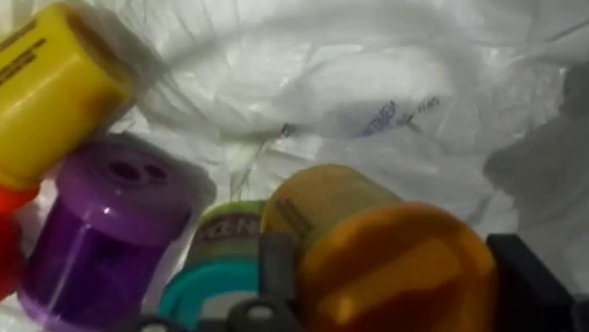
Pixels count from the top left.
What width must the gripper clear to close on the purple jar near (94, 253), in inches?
I'd put it at 1.6 in.
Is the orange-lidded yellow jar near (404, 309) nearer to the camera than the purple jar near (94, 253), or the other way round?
The orange-lidded yellow jar is nearer.
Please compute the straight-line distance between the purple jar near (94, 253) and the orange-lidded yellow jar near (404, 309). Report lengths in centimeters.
Roughly 11.9 cm.
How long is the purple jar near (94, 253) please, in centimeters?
Around 7.1 cm, longest side.
